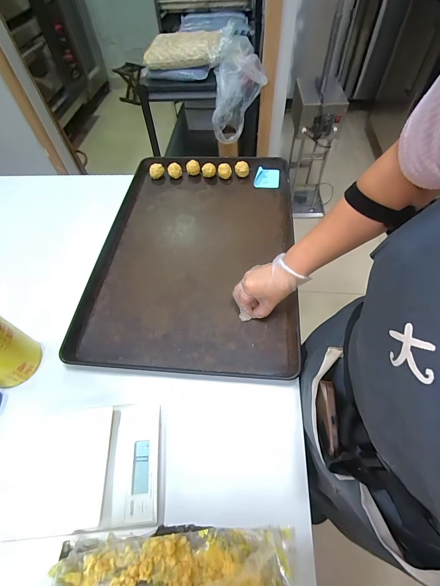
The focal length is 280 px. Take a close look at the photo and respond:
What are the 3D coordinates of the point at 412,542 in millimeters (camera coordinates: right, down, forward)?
(193, 251, 284)

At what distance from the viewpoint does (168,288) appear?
57.6 centimetres

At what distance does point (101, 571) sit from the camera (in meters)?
0.30

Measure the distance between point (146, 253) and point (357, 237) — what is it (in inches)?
16.55

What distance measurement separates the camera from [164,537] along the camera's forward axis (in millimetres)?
326

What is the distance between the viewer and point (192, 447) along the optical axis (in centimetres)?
41.6

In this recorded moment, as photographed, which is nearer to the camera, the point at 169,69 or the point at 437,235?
the point at 437,235

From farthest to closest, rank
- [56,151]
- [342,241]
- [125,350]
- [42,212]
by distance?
1. [56,151]
2. [42,212]
3. [125,350]
4. [342,241]

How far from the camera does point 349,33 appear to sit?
2094 mm

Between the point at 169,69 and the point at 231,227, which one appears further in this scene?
the point at 169,69

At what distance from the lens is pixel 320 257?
42.4 centimetres

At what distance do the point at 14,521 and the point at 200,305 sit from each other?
15.87 inches

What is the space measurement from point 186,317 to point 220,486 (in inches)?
10.65

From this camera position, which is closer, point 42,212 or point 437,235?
point 437,235

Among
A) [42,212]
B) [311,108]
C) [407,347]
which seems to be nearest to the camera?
[407,347]

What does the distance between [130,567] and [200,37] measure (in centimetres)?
173.7

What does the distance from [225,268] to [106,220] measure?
51.5cm

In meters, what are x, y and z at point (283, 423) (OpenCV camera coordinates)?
(0.097, 0.201, 0.435)

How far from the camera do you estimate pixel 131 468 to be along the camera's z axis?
390 millimetres

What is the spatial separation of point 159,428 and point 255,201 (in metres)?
0.57

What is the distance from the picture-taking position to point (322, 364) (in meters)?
0.36

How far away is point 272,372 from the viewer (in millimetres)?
463

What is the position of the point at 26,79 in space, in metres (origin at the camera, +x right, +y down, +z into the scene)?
(-1.001, -1.104, 1.462)
